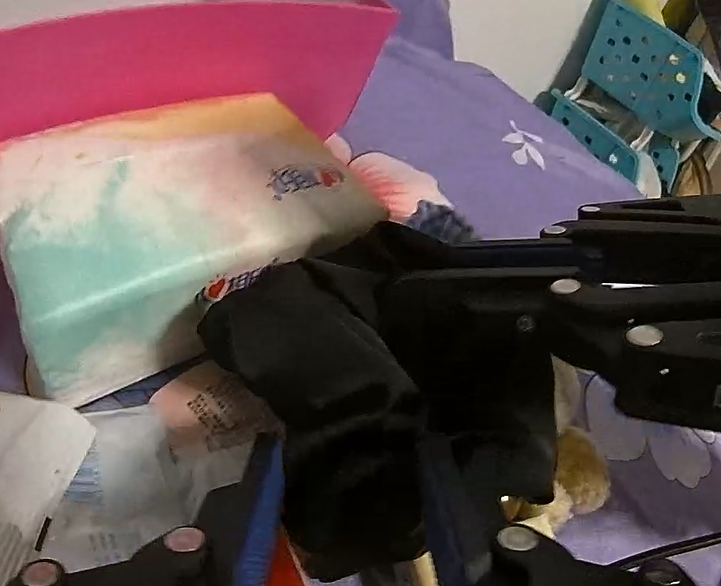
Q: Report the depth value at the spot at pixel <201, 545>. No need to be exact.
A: Approx. 73 mm.
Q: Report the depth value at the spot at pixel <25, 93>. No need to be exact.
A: Approx. 122 mm.
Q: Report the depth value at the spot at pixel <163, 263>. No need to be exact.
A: Approx. 116 mm.
